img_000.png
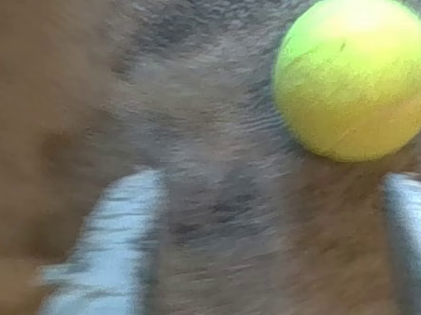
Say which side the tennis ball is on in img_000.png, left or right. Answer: right
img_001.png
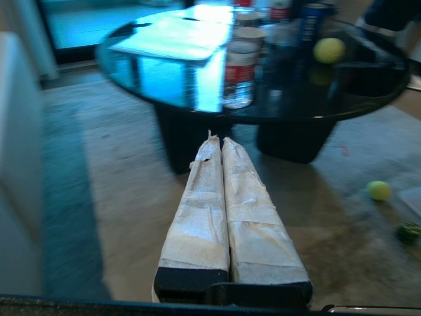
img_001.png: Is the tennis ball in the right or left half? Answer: right
